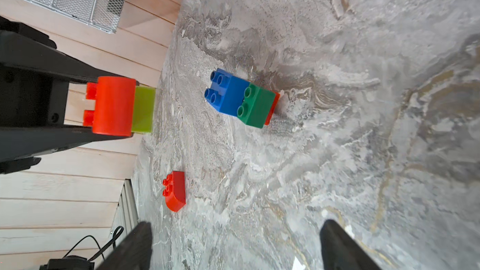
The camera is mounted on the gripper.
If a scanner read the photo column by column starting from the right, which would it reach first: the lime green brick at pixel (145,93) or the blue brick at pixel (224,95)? the blue brick
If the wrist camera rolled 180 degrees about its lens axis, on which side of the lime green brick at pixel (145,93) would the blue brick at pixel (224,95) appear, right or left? left
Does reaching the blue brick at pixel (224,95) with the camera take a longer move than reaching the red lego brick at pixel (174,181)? no
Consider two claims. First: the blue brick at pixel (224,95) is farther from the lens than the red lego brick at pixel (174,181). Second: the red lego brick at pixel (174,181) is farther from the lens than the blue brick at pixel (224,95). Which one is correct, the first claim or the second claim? the second claim
